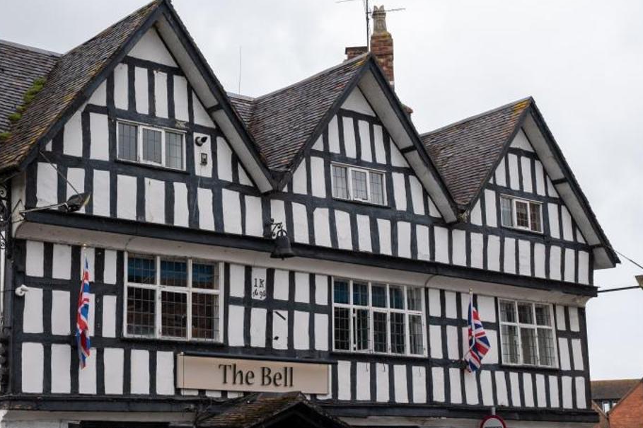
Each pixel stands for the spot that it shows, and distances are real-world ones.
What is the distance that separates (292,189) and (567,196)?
9.49m

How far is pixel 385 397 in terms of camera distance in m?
24.6

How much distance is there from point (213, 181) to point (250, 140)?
3.76 feet

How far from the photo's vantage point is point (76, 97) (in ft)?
63.9

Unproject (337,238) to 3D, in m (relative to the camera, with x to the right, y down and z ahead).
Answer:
(0.33, 0.52, 24.17)

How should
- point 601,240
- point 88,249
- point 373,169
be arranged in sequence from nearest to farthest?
point 88,249 → point 373,169 → point 601,240

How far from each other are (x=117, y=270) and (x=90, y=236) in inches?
36.1

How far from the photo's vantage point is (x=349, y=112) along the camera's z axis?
25.3 m

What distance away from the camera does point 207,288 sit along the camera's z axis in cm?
2177

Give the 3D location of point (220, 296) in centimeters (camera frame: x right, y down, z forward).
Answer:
(-202, 164, 2190)

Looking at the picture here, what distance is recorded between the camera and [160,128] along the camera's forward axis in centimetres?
2142

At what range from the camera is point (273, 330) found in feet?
74.7

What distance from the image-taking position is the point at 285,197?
23233mm

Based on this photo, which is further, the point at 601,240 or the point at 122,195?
the point at 601,240

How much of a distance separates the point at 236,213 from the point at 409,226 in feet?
16.8

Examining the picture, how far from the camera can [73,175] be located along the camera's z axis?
19.8 m

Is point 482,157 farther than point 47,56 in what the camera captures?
Yes

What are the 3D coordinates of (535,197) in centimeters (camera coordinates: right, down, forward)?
(544, -41, 2924)

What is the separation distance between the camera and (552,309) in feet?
96.1

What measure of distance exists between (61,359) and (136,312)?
6.70ft

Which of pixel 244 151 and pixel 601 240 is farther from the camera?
pixel 601 240

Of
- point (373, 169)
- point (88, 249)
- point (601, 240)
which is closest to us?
point (88, 249)

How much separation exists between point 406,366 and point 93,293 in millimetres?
8340
